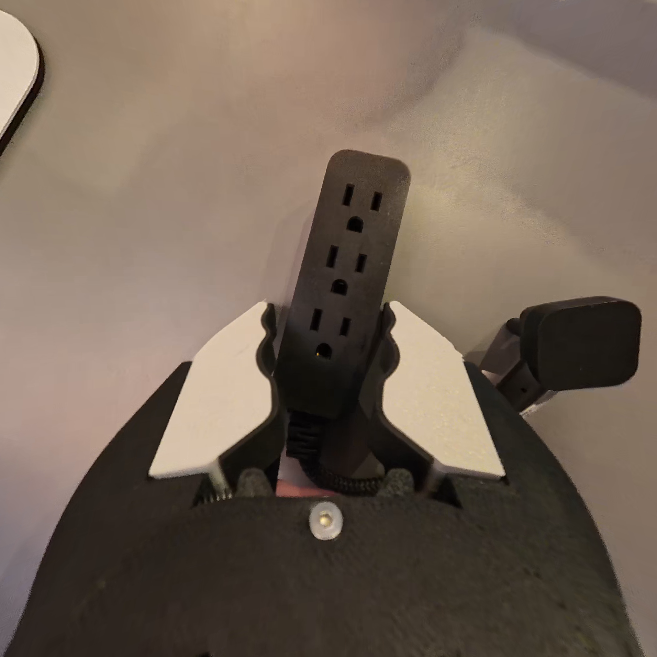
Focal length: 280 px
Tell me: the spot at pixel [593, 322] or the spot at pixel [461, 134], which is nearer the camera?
It's the spot at pixel [593, 322].
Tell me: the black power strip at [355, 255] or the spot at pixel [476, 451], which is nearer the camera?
It's the spot at pixel [476, 451].
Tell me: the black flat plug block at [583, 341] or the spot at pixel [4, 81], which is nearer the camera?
It's the black flat plug block at [583, 341].
